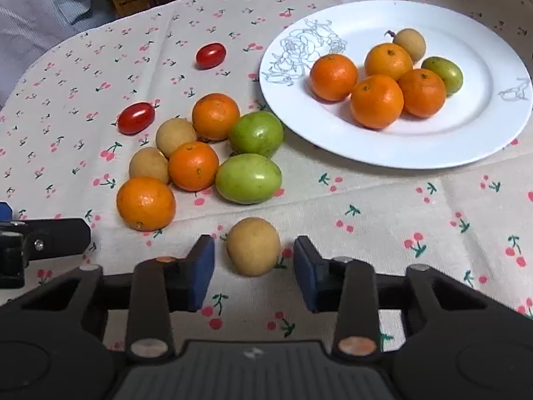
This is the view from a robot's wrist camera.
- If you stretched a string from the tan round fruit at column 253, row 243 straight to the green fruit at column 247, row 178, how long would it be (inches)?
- 1.7 in
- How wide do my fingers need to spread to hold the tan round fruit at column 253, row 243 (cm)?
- 2.5 cm
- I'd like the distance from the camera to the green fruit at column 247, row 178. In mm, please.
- 186 mm
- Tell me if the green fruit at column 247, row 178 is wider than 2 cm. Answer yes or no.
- yes
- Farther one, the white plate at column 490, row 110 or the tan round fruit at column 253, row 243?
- the white plate
